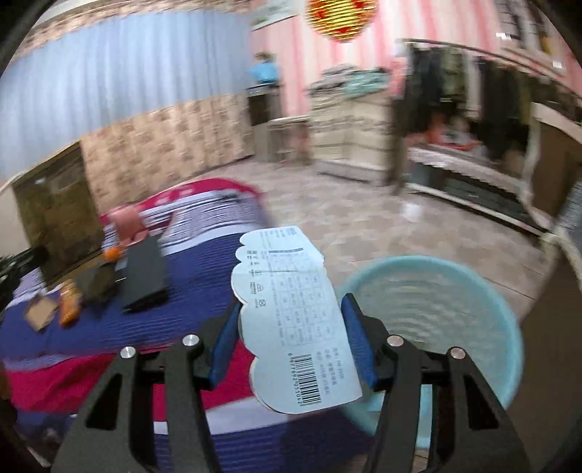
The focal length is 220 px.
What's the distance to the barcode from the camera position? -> Its depth is about 8.4 cm.
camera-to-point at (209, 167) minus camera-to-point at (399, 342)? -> The gap is 257.3 cm.
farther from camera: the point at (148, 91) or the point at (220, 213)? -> The point at (148, 91) sits farther back.
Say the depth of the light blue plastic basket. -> Around 26.3 cm.
